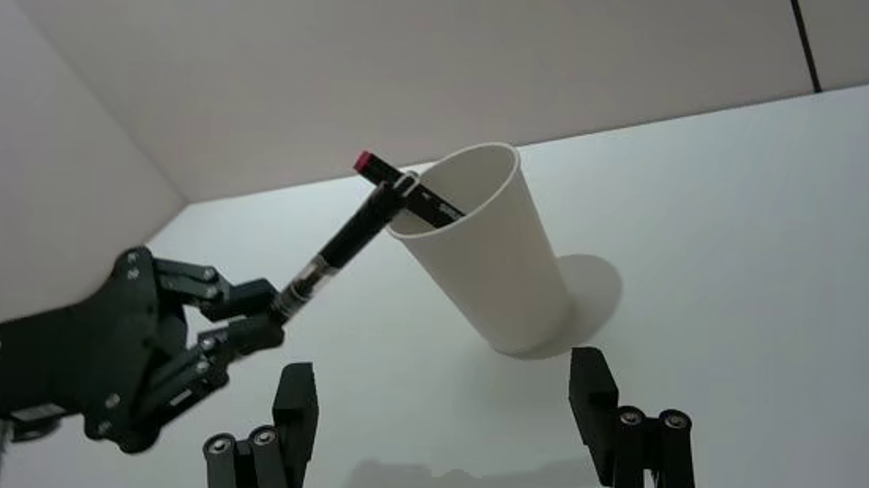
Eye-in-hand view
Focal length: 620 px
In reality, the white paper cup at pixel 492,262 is 7.0 centimeters wide.
